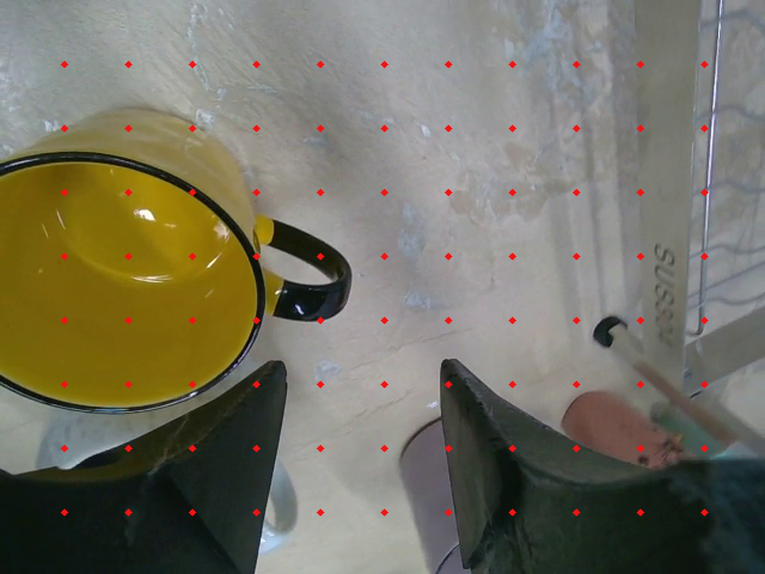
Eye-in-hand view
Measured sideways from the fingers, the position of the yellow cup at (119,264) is 11 centimetres left.
